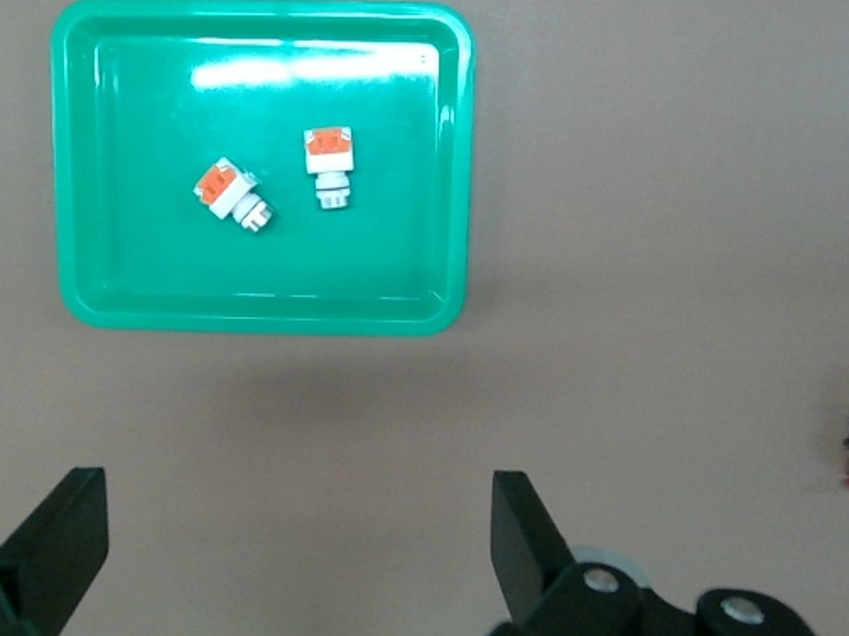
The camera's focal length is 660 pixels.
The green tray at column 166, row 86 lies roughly 0.442 m from the fingertips.
